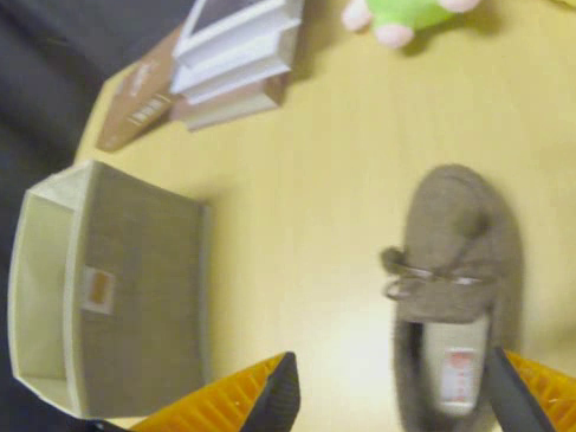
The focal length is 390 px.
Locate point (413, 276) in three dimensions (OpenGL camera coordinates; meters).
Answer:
(0.077, -0.044, -0.230)

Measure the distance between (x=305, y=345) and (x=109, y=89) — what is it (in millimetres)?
947

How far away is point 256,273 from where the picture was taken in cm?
40.0

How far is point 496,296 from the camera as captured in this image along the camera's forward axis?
203 millimetres

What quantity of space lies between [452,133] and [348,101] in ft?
0.448

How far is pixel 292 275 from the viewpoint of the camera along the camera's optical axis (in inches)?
14.75

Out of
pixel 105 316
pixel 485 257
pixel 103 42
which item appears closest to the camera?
pixel 485 257

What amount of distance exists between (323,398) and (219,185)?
1.008 ft

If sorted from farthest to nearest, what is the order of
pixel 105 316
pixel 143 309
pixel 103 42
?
pixel 103 42 → pixel 143 309 → pixel 105 316

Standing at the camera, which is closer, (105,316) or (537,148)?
(537,148)

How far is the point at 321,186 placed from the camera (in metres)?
0.394

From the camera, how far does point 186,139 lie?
0.574 metres

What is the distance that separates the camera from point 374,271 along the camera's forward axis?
327 millimetres

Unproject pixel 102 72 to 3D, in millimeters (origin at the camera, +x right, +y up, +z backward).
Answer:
(-598, 474, -1013)

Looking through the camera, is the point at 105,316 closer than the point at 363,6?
Yes

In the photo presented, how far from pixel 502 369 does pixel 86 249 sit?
32.9 cm

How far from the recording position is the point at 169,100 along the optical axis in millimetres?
545

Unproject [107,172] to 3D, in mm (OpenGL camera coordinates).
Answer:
(-182, 47, -353)

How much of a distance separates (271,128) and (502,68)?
280mm

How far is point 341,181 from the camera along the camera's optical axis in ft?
1.251

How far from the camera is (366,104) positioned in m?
0.402

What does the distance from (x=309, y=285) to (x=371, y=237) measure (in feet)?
0.261

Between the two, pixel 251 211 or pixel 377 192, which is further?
pixel 251 211
